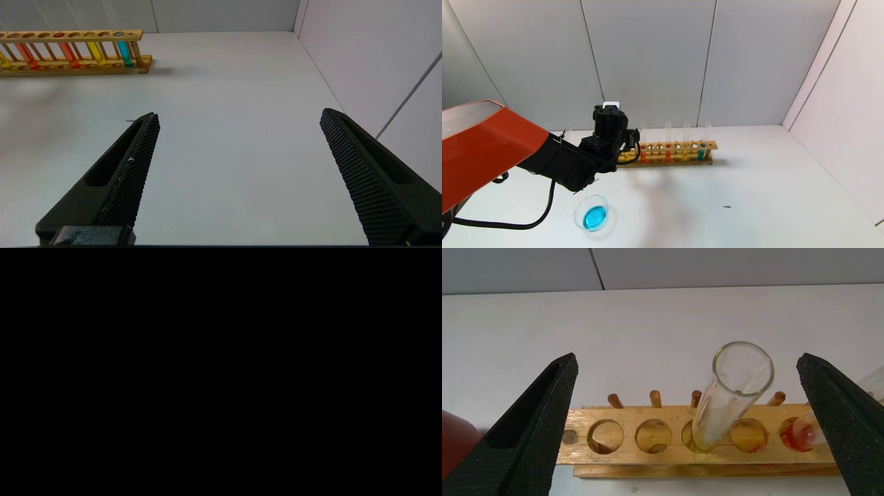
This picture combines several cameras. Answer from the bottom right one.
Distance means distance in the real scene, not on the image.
Length of the straight line joining the spot at pixel (852, 421) and the spot at pixel (504, 439)? Answer: Approx. 10.1 cm.
Length of the straight line joining the spot at pixel (810, 483) and the spot at pixel (561, 459)? Answer: Approx. 20.8 cm.
Length of the straight line joining the spot at pixel (497, 252) and the spot at pixel (484, 382)? Answer: Approx. 14.1 cm.
which one closer to camera, the spot at pixel (484, 382) or the spot at pixel (504, 439)? Answer: The spot at pixel (504, 439).
Work out whether the spot at pixel (497, 252) or the spot at pixel (561, 459) is the more distant one. Answer: The spot at pixel (497, 252).
Which has the larger depth value, the spot at pixel (810, 483) or the spot at pixel (861, 436)? Answer: The spot at pixel (810, 483).
how far away is the spot at pixel (852, 421) from the camera in this shot Answer: Approx. 8.4 cm.
